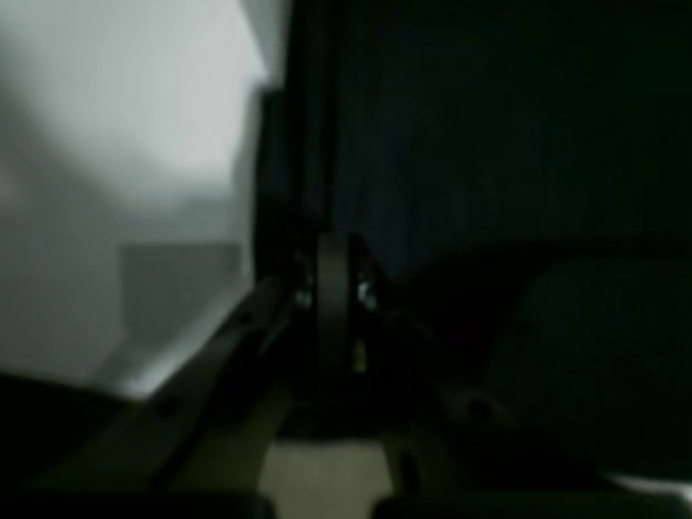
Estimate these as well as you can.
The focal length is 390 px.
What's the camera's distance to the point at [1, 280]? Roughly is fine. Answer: It's 148 mm away.
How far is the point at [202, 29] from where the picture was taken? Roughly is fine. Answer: The camera is 122 mm from the point at [202, 29].
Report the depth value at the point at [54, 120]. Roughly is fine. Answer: About 132 mm from the camera.
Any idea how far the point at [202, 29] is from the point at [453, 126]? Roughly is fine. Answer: I get 86 mm.
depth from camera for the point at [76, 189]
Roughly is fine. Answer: Estimated at 137 mm.
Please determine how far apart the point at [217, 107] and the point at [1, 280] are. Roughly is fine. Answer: Best guess: 113 mm.
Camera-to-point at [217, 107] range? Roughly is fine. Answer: That's 127 mm.
